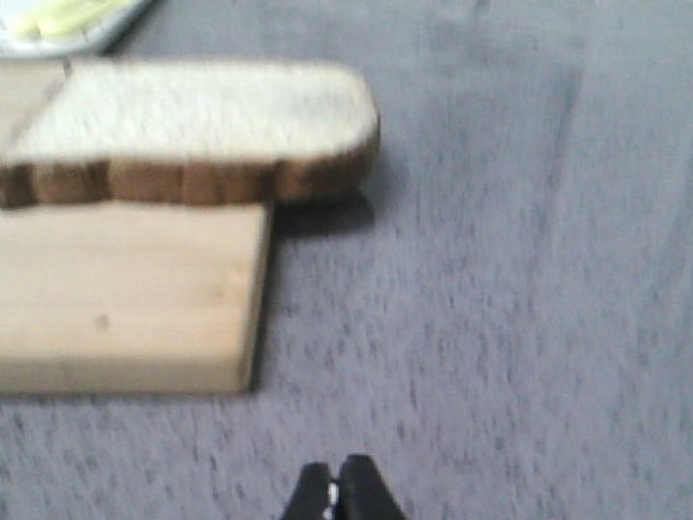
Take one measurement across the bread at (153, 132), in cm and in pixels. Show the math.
Physical span ≈ 13.7 cm
Edges: (12, 134), (378, 129)
Span in the image = sqrt((378 - 12)^2 + (134 - 129)^2) = 366 px
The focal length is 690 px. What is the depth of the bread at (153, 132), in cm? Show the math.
Depth = focal length * physical span / span in the image = 690 * 13.7 / 366 = 25.8 cm
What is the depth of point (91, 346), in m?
0.192
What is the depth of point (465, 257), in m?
0.258
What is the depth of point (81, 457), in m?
0.180
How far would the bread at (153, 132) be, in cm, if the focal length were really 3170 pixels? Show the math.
Depth = focal length * physical span / span in the image = 3170 * 13.7 / 366 = 118.7 cm
